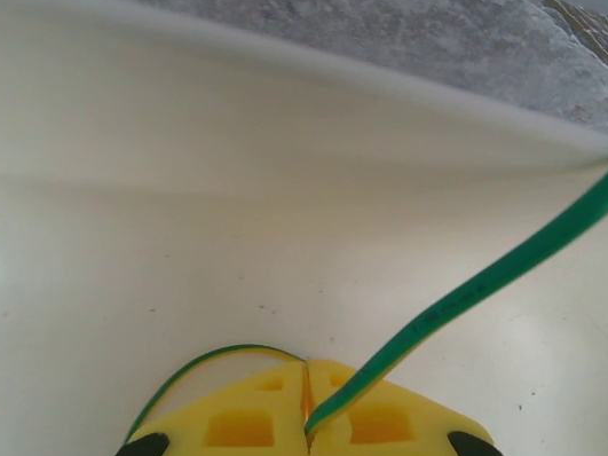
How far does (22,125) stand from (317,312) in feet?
0.245

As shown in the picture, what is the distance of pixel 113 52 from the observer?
0.093 m

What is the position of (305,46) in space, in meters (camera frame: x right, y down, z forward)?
(0.000, -0.047, 0.114)

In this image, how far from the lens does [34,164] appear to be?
3.40 inches

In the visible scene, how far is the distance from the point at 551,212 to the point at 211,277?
0.109m

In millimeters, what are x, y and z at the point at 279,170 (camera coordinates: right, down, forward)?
(-6, -14, 107)

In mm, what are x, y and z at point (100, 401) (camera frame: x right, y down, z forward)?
(-41, 35, 89)

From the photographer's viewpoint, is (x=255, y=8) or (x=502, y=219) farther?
(x=502, y=219)

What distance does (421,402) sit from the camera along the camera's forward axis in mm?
72

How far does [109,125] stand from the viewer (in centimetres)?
9.2

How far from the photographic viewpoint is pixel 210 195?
100 mm

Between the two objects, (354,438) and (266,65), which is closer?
(354,438)

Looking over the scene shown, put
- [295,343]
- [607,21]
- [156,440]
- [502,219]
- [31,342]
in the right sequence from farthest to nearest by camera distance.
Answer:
[607,21] > [502,219] > [295,343] > [31,342] > [156,440]

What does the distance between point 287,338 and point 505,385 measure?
7.1 cm

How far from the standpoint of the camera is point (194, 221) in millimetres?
98

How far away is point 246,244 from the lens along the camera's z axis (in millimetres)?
103

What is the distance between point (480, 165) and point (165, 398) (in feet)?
0.342

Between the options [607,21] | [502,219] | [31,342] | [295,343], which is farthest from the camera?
[607,21]

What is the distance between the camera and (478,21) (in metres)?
0.139

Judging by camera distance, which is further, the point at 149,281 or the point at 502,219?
the point at 502,219

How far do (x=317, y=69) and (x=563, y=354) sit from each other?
0.115m

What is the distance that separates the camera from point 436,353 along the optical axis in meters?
0.122

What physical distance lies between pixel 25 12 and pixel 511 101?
133 mm
